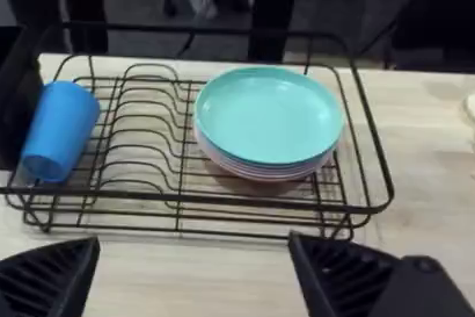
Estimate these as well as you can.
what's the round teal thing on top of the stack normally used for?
serving food
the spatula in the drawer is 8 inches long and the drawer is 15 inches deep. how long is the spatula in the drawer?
the spatula is 8 inches long.
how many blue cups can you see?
one
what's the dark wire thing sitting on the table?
a dish rack
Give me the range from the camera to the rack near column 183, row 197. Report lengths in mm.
394
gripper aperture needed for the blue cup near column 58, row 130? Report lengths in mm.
60
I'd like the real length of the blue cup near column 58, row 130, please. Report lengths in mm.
119
